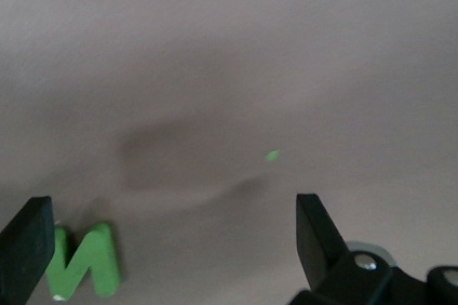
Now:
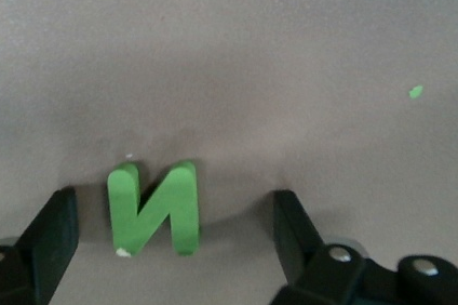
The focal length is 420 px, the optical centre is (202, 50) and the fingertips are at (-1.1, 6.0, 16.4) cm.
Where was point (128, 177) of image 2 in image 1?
[54, 242]
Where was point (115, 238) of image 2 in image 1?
[51, 287]
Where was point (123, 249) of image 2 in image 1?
[58, 295]
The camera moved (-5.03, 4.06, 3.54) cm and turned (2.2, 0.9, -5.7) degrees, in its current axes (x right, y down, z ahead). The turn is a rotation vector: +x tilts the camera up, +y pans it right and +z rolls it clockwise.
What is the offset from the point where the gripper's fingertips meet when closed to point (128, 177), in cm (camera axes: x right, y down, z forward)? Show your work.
Same point in image 1: (54, 242)
Lens distortion: small
With the camera's turn undone = (54, 242) rotated by (-2.2, -0.9, 5.7) degrees = (24, 247)
Shift in x = 24 − 128 = -104 px
Pixels from centre = 24 − 202 = -178 px
Depth = (focal length × move right − pixels from centre × move ahead) / shift = (420 × (-5.03) − (-178) × 3.54) / (-104) = (-2112.6 − (-630.12)) / (-104) = -1482.48 / (-104) = 14.3 cm
Right of the camera = (x − centre x) × depth / focal length = (128 − 202) × 14.3 / 420 = -2.5 cm
Down from the camera = (y − centre y) × depth / focal length = (177 − 50) × 14.3 / 420 = 4.3 cm
From the fingertips = (right, down, depth) − fingertips = (-2.5, 4.3, 14.3) − (-1.1, 6.0, 16.4) = (-1.4, -1.7, -2.1) cm
Is that point where the fingertips would close? no
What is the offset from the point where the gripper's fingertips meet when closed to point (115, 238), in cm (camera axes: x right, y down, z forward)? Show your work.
Same point in image 1: (51, 287)
Lens distortion: small
With the camera's turn undone = (51, 287) rotated by (-2.2, -0.9, 5.7) degrees = (16, 293)
Shift in x = 16 − 115 = -99 px
Pixels from centre = 16 − 202 = -186 px
Depth = (focal length × move right − pixels from centre × move ahead) / shift = (420 × (-5.03) − (-186) × 3.54) / (-99) = (-2112.6 − (-658.44)) / (-99) = -1454.16 / (-99) = 14.7 cm
Right of the camera = (x − centre x) × depth / focal length = (115 − 202) × 14.7 / 420 = -3.0 cm
Down from the camera = (y − centre y) × depth / focal length = (238 − 50) × 14.7 / 420 = 6.6 cm
From the fingertips = (right, down, depth) − fingertips = (-3.0, 6.6, 14.7) − (-1.1, 6.0, 16.4) = (-1.9, 0.6, -1.7) cm
Is that point where the fingertips would close? maybe
